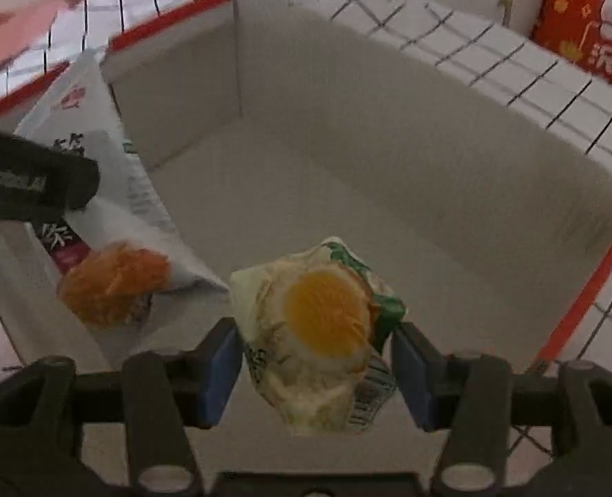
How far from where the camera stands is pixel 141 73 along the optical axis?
0.948 feet

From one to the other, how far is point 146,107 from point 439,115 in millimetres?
182

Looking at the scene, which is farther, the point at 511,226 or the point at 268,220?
the point at 268,220

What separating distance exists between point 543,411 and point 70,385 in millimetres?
86

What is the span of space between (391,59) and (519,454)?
0.210 metres

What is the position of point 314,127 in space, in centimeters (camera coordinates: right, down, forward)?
(0.6, -7.8, 32.5)

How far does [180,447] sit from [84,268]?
0.405ft

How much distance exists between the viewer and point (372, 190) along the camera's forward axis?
0.316 metres

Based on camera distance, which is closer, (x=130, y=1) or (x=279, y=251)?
(x=279, y=251)

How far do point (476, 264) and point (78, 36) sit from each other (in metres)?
0.404

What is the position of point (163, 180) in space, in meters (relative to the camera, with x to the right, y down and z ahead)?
(-0.098, -0.046, 0.341)

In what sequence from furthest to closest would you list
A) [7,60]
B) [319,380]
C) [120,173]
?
[7,60], [120,173], [319,380]

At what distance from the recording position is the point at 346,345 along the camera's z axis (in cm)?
13.1

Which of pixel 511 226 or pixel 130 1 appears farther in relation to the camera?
pixel 130 1

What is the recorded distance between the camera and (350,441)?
0.230 meters

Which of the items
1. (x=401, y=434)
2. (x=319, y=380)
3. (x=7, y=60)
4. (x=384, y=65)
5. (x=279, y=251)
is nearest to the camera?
(x=319, y=380)

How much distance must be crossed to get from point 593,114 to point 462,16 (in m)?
0.174

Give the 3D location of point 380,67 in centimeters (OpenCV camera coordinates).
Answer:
(4.0, -9.6, 26.0)

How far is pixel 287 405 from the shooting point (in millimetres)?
131

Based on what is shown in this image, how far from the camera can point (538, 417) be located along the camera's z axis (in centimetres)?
8.6

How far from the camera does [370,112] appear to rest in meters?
0.282

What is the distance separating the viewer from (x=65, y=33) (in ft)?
1.407

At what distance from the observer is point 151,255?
18.1 cm
